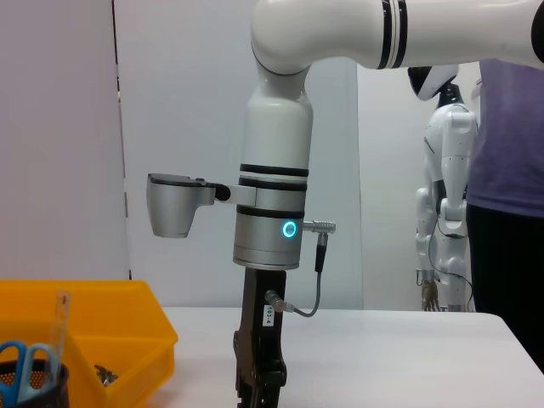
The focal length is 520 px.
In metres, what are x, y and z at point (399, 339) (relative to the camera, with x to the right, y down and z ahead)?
(0.172, 0.175, 0.674)

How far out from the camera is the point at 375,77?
2547 millimetres

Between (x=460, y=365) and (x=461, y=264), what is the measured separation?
135.6cm

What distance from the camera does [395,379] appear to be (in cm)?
55.5

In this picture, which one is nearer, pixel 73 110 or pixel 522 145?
pixel 73 110

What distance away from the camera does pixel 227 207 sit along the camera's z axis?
2.828 feet

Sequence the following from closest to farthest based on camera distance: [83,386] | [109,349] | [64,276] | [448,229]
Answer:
[83,386], [109,349], [64,276], [448,229]

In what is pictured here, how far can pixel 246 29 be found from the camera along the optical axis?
834mm

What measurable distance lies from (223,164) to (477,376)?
49.0cm

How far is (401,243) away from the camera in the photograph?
2.587 meters

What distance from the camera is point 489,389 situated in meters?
0.522

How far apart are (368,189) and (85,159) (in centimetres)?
197.5

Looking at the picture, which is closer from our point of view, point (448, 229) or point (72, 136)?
point (72, 136)

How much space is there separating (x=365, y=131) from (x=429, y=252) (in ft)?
2.308

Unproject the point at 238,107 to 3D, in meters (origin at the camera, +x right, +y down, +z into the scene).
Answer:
(-0.047, -0.159, 0.847)

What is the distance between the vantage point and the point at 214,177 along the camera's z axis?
0.861 meters

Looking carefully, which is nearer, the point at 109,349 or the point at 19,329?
the point at 19,329

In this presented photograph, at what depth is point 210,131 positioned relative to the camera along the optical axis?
0.857 meters

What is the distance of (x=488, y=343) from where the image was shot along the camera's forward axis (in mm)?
646

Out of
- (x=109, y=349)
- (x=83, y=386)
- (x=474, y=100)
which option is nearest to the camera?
(x=83, y=386)

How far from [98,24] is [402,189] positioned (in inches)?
78.10

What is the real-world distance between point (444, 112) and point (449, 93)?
0.207 meters

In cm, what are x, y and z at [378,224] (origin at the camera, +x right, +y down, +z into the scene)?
(55.9, 10.2, 260.2)
